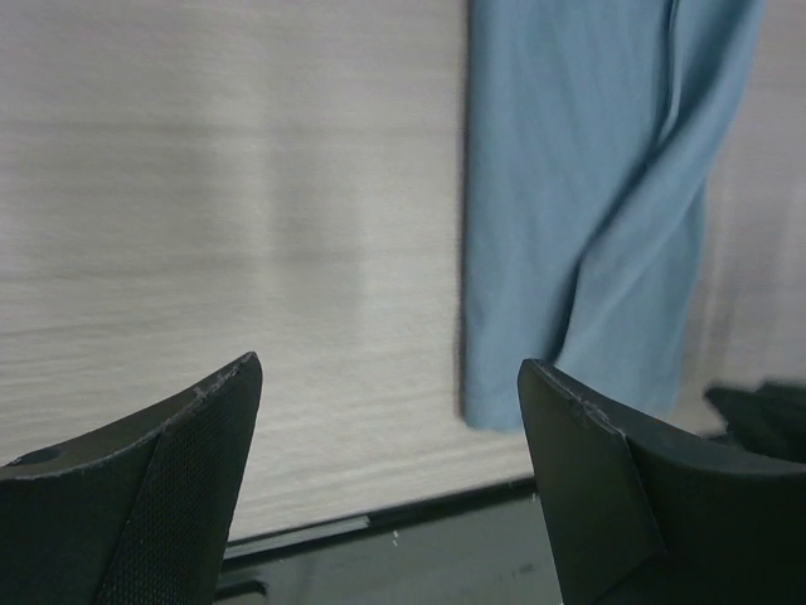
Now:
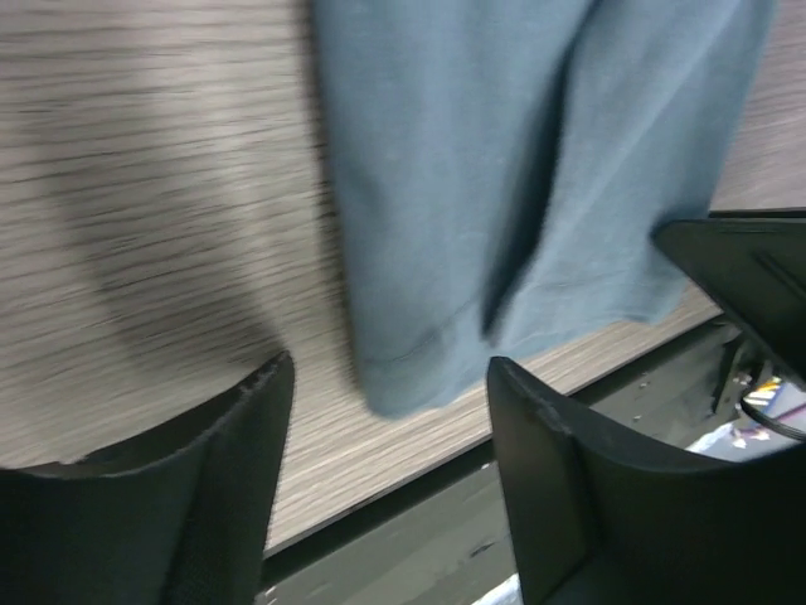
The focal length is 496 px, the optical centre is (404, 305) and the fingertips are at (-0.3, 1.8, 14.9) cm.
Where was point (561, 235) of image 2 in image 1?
[574, 348]
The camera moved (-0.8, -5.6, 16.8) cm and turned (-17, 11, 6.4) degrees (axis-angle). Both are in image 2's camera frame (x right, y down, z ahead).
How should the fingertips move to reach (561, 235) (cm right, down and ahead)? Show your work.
Match in image 1: (574, 348)
Lens distortion: small
Corrected for the turn = (574, 348) rotated by (17, -11, -6.4) degrees = (471, 187)
Disparity in x = 471 - 561 = -90 px
Pixels from centre = 471 - 404 = 67 px
Depth = (focal length * move right - pixels from centre * move ahead) / disparity = (496 * (-0.8) - 67 * 16.8) / (-90) = (-396.8 - 1125.6) / (-90) = -1522.4 / (-90) = 16.9 cm
Right of the camera = (x - centre x) * depth / focal length = (561 - 404) * 16.9 / 496 = 5.3 cm
Down from the camera = (y - centre y) * depth / focal length = (235 - 305) * 16.9 / 496 = -2.4 cm
Offset = (right, down, depth) - fingertips = (5.3, -2.4, 16.9) - (-0.3, 1.8, 14.9) = (5.6, -4.2, 2.0) cm
Between the fingers? no
